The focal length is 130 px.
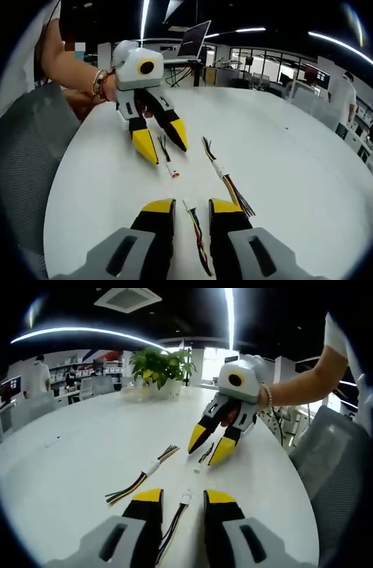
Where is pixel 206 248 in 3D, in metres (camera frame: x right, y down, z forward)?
(0.019, 0.105, 0.092)

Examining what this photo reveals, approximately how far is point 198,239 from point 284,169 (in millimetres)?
190

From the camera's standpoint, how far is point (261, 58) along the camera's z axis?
435.5 cm

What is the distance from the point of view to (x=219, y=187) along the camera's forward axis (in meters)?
0.158

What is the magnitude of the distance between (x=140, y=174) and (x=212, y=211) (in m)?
0.117

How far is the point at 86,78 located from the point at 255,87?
17.462 feet

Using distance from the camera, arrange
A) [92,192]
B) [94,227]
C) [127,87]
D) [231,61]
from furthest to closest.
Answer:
[231,61] → [127,87] → [92,192] → [94,227]

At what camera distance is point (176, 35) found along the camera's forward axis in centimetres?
466.3

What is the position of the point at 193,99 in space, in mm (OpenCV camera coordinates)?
(25, -152, 471)

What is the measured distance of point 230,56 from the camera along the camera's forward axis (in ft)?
17.580

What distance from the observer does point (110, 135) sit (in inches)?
9.83

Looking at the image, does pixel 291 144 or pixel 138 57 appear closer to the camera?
pixel 138 57

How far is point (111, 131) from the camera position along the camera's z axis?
260 millimetres

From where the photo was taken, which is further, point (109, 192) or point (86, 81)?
point (86, 81)

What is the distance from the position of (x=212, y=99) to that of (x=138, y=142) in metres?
0.402

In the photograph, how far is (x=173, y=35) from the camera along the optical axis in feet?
15.250

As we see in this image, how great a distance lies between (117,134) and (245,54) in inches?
269.15

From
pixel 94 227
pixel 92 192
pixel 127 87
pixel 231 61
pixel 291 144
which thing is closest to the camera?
pixel 94 227

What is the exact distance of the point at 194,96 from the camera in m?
0.508

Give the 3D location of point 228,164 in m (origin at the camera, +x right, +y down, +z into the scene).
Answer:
(0.065, 0.038, 0.194)

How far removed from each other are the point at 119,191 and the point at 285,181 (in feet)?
0.814

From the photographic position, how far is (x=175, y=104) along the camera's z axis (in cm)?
41.2
